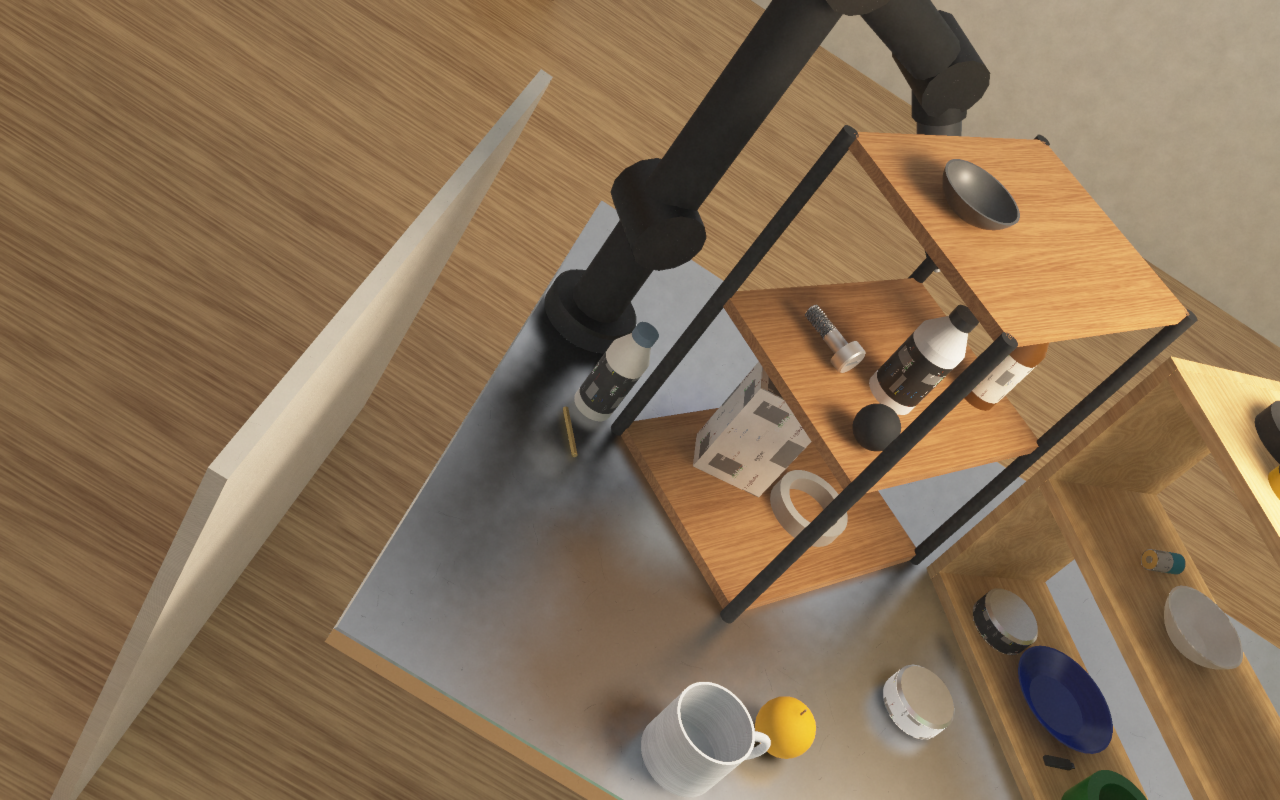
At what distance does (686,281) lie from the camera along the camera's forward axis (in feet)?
6.391

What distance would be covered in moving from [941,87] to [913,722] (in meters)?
0.789

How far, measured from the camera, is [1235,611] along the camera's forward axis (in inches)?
133.08

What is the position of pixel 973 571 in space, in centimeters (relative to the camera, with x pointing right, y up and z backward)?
(45.0, -23.2, -180.4)

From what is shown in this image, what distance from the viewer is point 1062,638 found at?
182.4cm

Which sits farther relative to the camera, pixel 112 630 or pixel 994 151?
pixel 112 630

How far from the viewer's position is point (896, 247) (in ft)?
12.154

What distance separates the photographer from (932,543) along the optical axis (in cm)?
176.5

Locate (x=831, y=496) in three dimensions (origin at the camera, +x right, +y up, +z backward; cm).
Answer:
(24.9, -12.5, -173.7)

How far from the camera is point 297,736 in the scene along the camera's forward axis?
75.30 inches

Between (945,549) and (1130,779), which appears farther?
(945,549)

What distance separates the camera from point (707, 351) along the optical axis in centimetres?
186.6

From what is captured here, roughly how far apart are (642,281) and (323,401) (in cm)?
42.3

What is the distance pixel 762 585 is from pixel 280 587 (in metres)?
0.886

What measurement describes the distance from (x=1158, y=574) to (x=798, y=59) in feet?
2.506

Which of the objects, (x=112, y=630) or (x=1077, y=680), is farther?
(x=112, y=630)

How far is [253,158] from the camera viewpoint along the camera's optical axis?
2.635 metres
